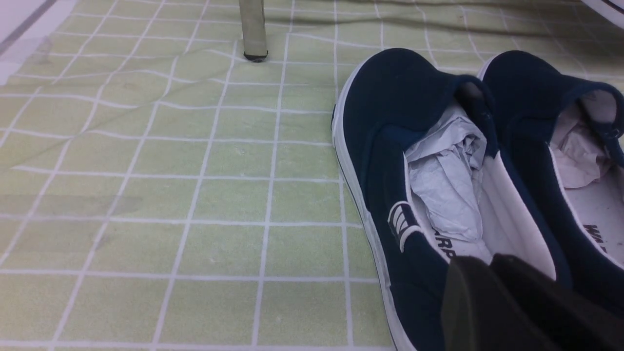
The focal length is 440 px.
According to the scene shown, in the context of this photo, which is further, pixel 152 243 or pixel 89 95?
pixel 89 95

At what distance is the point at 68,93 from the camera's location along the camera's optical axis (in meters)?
0.360

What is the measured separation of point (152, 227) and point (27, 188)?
93 mm

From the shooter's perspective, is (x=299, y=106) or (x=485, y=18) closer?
(x=299, y=106)

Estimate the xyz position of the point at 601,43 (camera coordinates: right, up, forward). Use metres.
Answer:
(0.306, 0.147, 0.470)

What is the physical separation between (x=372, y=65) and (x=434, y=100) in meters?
0.105

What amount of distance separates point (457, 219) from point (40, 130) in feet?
0.989

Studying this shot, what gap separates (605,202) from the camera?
0.869ft

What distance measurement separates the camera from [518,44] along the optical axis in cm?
45.5

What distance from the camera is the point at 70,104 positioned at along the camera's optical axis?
0.352 meters

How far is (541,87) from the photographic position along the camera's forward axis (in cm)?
26.2

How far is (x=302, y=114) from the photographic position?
35.6 centimetres

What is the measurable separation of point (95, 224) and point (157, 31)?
0.819 feet

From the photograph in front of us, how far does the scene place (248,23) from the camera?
387 mm

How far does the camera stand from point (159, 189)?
29.3cm

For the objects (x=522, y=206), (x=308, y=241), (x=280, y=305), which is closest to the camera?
(x=522, y=206)

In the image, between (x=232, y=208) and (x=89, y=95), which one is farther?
(x=89, y=95)

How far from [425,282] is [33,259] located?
0.707 ft

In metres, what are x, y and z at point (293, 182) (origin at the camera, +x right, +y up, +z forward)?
(-0.014, -0.001, 0.302)

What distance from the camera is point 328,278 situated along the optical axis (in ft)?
0.819

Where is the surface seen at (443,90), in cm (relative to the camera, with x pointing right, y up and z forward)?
(6.7, 4.7, 23.1)

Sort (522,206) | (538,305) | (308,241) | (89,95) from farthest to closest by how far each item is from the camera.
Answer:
(89,95)
(308,241)
(522,206)
(538,305)

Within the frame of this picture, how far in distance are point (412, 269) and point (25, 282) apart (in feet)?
0.674
